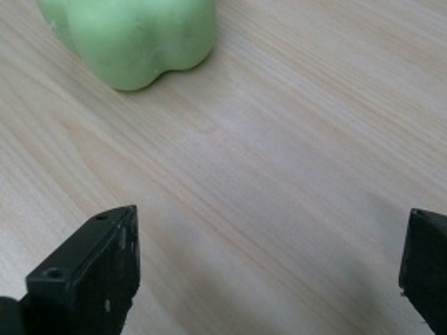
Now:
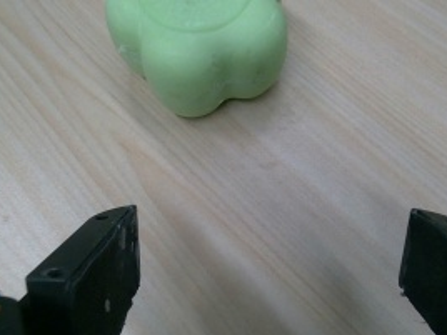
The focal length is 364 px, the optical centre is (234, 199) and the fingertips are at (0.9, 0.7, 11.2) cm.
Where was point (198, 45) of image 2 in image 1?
[120, 6]
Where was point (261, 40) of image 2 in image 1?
[183, 2]
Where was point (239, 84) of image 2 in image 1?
[170, 50]
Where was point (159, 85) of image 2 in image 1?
[88, 55]
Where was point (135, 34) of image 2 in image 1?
[62, 5]
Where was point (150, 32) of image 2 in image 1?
[74, 1]
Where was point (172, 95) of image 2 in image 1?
[102, 63]
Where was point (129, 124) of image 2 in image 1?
[70, 103]
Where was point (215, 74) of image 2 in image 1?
[142, 38]
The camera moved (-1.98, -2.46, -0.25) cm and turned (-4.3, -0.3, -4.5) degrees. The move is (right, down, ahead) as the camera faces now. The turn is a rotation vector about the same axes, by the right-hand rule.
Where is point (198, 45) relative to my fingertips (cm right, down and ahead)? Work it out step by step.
In image 1: (120, 6)
Lens distortion: small
Without the rotation = (120, 6) rotated by (4.3, 0.3, 4.5) degrees = (134, -39)
Disparity in y = -39 - 45 = -84 px
Pixels from centre = -39 - 199 = -238 px
Depth = (focal length * move down - pixels from centre * move ahead) / disparity = (364 * (-2.46) - (-238) * (-0.25)) / (-84) = (-895.44 - 59.5) / (-84) = -954.94 / (-84) = 11.4 cm
Right of the camera = (x - centre x) * depth / focal length = (198 - 234) * 11.4 / 364 = -1.1 cm
Down from the camera = (y - centre y) * depth / focal length = (45 - 199) * 11.4 / 364 = -4.8 cm
From the fingertips = (right, down, depth) - fingertips = (-1.1, -4.8, 11.4) - (0.9, 0.7, 11.2) = (-2.0, -5.5, 0.2) cm
Between the fingers? no
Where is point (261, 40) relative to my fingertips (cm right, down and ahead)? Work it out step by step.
In image 1: (183, 2)
Lens distortion: small
Without the rotation = (183, 2) rotated by (4.3, 0.3, 4.5) degrees = (200, -38)
Disparity in y = -38 - 40 = -78 px
Pixels from centre = -38 - 199 = -237 px
Depth = (focal length * move down - pixels from centre * move ahead) / disparity = (364 * (-2.46) - (-237) * (-0.25)) / (-78) = (-895.44 - 59.25) / (-78) = -954.69 / (-78) = 12.2 cm
Right of the camera = (x - centre x) * depth / focal length = (261 - 234) * 12.2 / 364 = 0.9 cm
Down from the camera = (y - centre y) * depth / focal length = (40 - 199) * 12.2 / 364 = -5.3 cm
From the fingertips = (right, down, depth) - fingertips = (0.9, -5.3, 12.2) - (0.9, 0.7, 11.2) = (0.0, -6.0, 1.0) cm
Between the fingers? no
